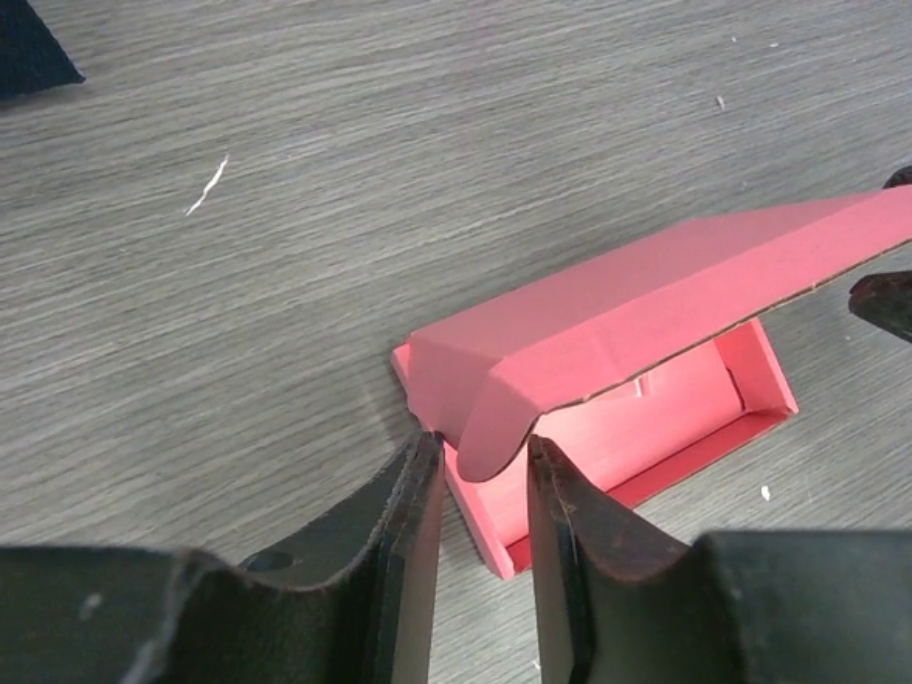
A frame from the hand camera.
Which way should the camera turn, right or left, for the paper box seen at (632, 357) to still be visible after whatever is at the centre of the current view has left the frame?
Right
To get the paper box seen at (632, 357) centred in the shot as soon as possible, should the camera turn left or right?
Right
